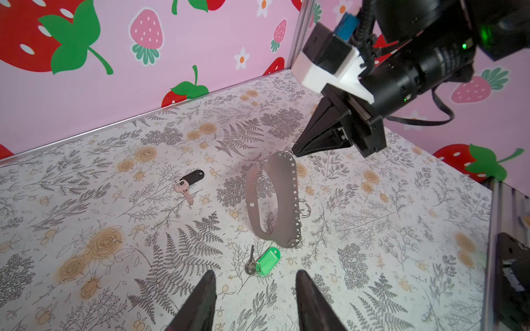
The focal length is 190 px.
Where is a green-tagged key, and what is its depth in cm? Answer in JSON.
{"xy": [269, 259], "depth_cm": 29.4}
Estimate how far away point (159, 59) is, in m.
0.44
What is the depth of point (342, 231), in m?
0.35
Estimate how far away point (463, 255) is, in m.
0.36
